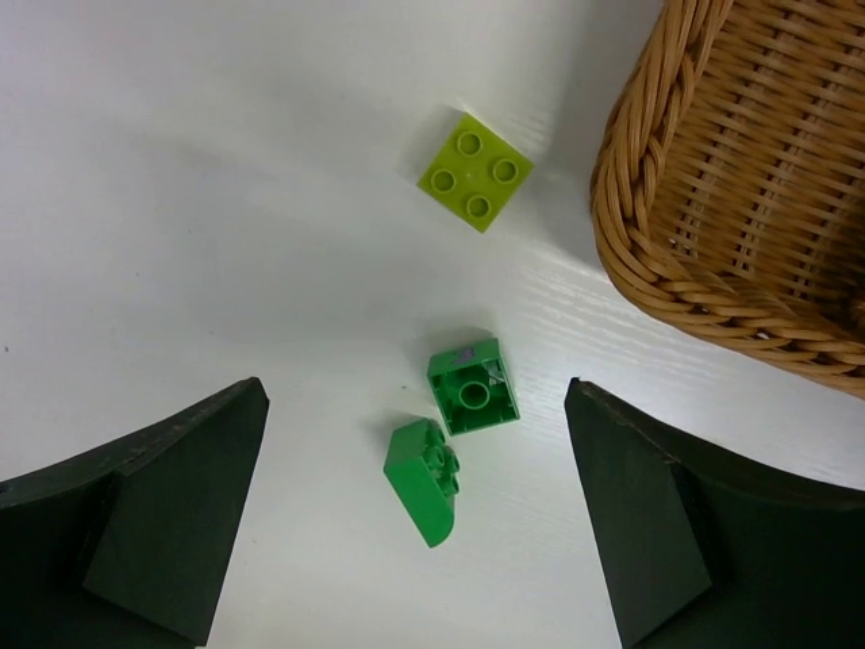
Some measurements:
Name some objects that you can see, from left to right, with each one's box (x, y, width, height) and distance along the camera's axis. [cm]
- green toy block: [384, 419, 76, 129]; 22.7 cm
- green toy block: [419, 114, 115, 119]; 19.6 cm
- green toy block: [427, 338, 93, 97]; 23.1 cm
- brown wicker basket: [592, 0, 273, 398]; 20.0 cm

